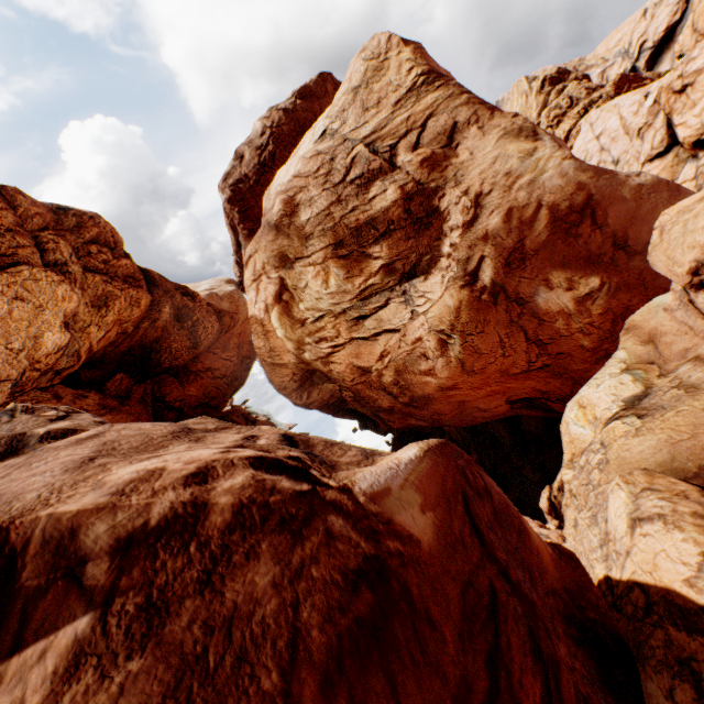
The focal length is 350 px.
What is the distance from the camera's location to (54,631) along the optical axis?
9.24 ft

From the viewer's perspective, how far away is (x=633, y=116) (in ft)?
141

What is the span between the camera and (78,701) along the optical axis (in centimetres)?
248

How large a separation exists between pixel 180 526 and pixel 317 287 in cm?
2040

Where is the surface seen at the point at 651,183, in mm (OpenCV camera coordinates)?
(14596, -8222, 17141)

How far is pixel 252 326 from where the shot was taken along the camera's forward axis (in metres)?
26.5

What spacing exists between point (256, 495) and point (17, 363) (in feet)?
88.8

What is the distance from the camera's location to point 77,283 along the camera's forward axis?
2562 cm

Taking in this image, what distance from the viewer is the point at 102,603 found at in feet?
9.71

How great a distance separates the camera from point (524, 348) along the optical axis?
61.7 ft

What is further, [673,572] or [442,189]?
[442,189]

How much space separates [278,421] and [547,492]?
167 feet

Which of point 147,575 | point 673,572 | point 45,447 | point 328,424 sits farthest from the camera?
point 328,424

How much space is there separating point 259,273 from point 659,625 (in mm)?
25094

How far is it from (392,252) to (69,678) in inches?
828

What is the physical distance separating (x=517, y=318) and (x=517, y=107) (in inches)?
2872

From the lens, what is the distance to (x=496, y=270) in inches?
746

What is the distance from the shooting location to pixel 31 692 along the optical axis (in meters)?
2.54

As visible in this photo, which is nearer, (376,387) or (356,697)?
(356,697)

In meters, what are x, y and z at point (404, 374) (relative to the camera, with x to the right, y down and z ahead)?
(3.12, 1.35, 21.02)

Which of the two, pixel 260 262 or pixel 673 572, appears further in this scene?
pixel 260 262

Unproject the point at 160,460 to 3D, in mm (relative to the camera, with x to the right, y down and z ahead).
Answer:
(-2379, 1343, 4363)

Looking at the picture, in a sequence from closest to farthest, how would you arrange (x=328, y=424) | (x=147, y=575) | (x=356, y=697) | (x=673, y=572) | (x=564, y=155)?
(x=356, y=697)
(x=147, y=575)
(x=673, y=572)
(x=564, y=155)
(x=328, y=424)
